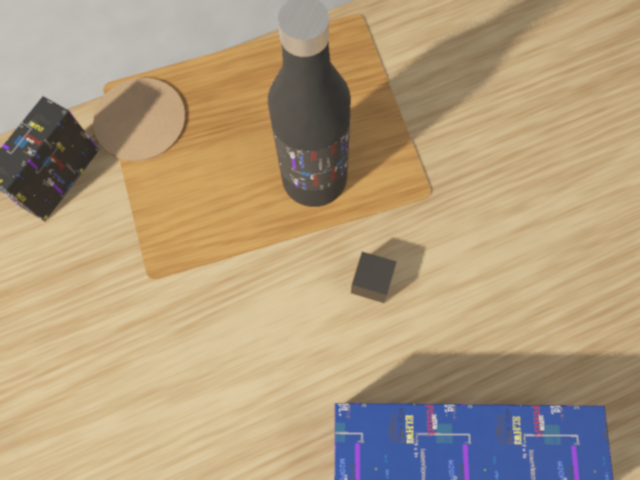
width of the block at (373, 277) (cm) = 3.0
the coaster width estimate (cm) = 8.6
